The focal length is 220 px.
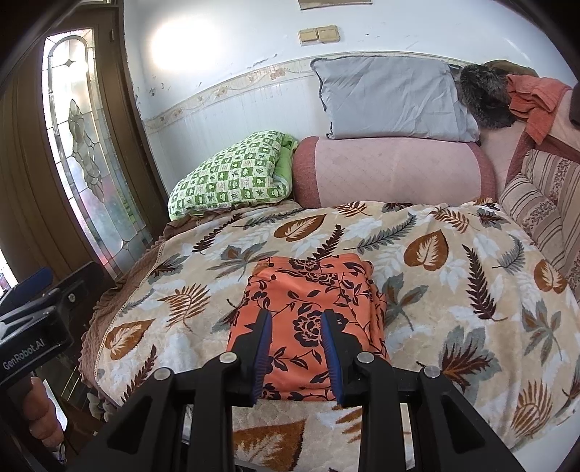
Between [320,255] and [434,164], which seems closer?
[320,255]

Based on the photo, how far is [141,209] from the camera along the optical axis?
1.010m

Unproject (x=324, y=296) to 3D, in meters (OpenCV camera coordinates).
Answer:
(0.053, 0.069, 0.365)

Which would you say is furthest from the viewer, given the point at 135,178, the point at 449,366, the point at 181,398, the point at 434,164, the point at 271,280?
the point at 135,178

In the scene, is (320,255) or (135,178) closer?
(320,255)

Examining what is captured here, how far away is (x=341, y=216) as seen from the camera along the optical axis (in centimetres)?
66.2

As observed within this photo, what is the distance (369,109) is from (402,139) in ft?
0.547

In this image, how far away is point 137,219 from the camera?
98.5 centimetres

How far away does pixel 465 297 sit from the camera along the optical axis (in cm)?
32.9

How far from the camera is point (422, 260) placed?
44.2 cm

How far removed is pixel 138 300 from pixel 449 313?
0.726 m

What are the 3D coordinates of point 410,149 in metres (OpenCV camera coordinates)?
(0.412, -0.376, 0.641)

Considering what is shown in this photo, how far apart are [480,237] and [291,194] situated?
0.651 meters

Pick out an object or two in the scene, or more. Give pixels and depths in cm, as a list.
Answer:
- folded orange floral garment (309, 309): 34.2 cm
- leaf-patterned blanket (454, 276): 38.1 cm

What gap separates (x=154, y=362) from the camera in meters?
0.335

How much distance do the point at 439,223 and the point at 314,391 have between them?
0.545m

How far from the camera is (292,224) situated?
2.190 feet

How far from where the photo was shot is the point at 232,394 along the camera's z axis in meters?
0.065
